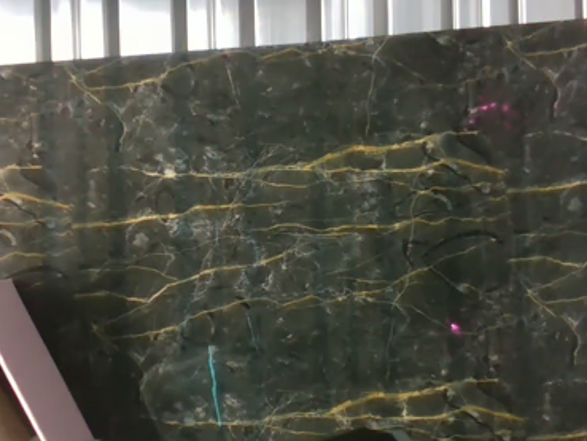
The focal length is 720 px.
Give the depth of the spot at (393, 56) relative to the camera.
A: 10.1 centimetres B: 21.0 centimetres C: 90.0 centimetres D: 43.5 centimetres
D
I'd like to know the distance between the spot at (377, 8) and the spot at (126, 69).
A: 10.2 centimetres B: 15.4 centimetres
B
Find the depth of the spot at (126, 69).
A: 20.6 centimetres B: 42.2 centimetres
B
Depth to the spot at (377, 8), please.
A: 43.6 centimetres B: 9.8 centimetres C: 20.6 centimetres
A
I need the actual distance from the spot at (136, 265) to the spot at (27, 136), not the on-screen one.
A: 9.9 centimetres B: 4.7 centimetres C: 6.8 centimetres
A
